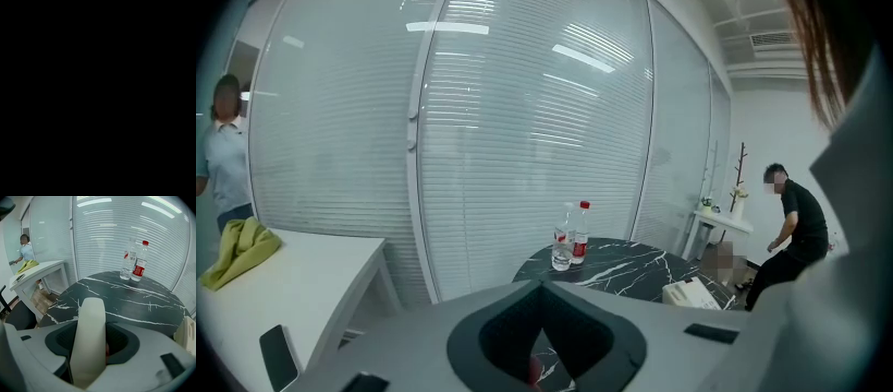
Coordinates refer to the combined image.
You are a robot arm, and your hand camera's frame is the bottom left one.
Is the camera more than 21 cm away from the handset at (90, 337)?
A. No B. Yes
A
